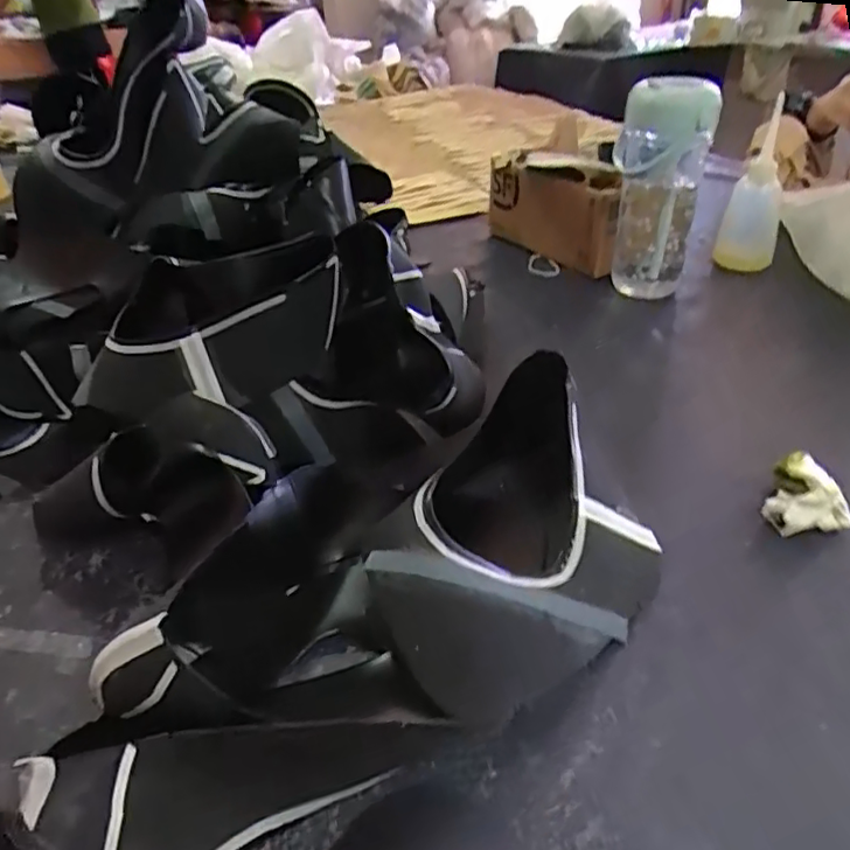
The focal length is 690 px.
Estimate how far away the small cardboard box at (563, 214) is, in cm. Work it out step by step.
Endpoints: (488, 212), (618, 212)
Real size ≈ 16.1 cm
Size in pixels = 618 - 488 = 130 px
Depth = focal length · real size / size in pixels = 690 · 16.1 / 130 = 85.5 cm
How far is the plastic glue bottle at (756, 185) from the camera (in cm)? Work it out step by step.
Endpoints: (783, 92), (732, 271)
Real size ≈ 21.2 cm
Size in pixels = √((783 - 732)² + (271 - 92)²) = 186 px
Depth = focal length · real size / size in pixels = 690 · 21.2 / 186 = 78.6 cm
